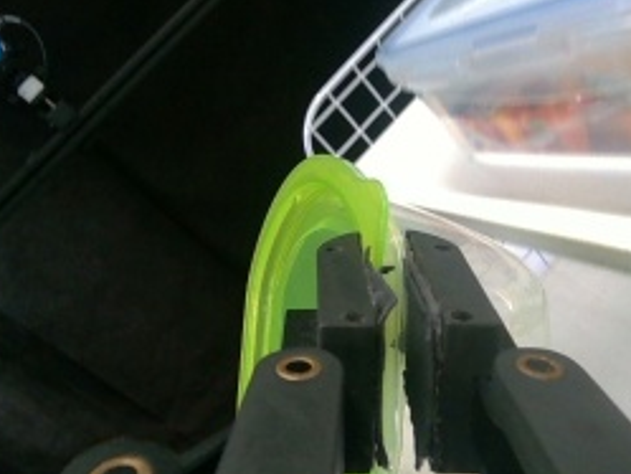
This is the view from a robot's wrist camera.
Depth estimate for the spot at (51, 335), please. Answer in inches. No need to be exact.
46 in
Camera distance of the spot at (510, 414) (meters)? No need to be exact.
0.06 m
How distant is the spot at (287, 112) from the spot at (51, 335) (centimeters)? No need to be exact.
70 cm
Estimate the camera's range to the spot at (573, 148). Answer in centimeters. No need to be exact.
20 cm
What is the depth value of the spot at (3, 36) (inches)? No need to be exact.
39 in
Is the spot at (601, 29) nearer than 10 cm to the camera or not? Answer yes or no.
no
